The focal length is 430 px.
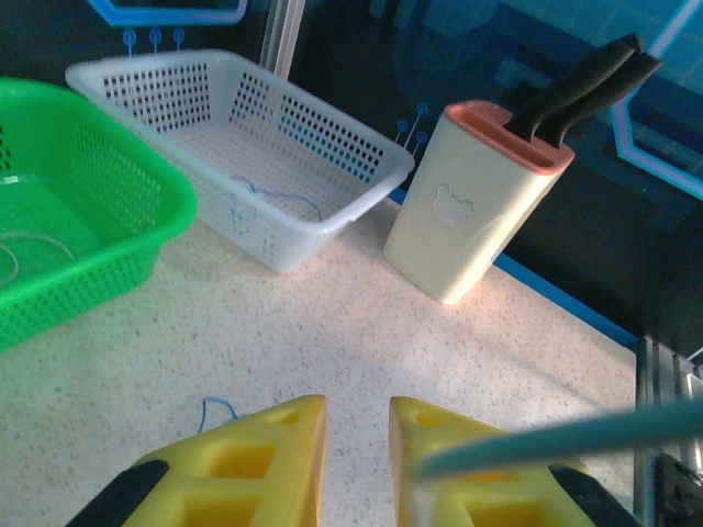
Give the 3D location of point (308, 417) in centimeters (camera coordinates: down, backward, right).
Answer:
(2.8, -7.8, -0.8)

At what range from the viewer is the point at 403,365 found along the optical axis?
17.42 inches

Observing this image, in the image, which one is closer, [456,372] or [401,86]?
[456,372]

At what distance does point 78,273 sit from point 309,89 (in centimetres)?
56.5

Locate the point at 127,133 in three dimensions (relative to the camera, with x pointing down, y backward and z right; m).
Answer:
(-0.126, -0.413, -0.218)

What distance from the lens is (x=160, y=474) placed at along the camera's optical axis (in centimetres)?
6.1

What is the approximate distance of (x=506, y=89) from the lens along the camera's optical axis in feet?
1.920

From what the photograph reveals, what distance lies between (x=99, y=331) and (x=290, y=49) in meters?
0.560

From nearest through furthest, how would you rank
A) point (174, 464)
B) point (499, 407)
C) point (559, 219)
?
point (174, 464), point (499, 407), point (559, 219)

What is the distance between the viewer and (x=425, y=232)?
503 mm

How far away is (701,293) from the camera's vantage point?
0.568 m

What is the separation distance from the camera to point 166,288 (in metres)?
0.417

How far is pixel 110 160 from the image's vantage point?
16.59 inches

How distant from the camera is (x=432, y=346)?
475 millimetres

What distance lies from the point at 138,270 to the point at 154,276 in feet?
0.159

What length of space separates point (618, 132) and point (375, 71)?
35.7 centimetres

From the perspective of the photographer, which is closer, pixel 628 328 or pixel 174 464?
pixel 174 464
